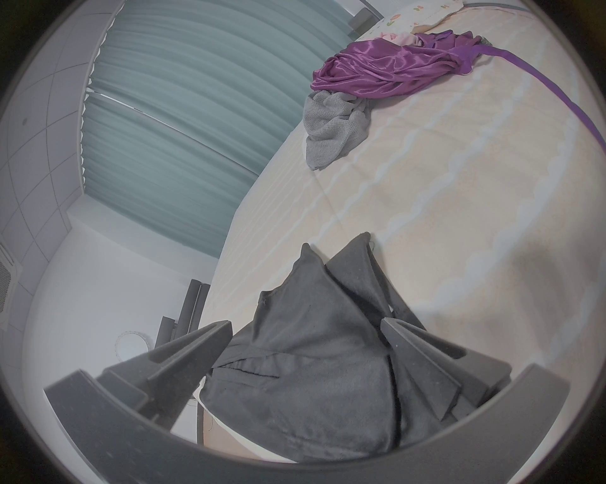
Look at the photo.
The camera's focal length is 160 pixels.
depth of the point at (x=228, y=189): 67.3 inches.
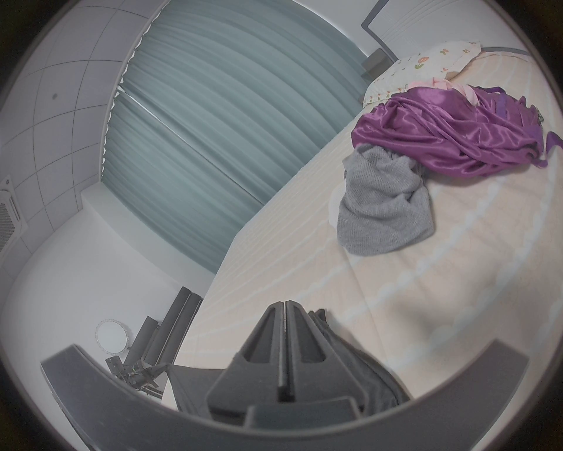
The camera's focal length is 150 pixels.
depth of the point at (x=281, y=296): 11.6 inches.
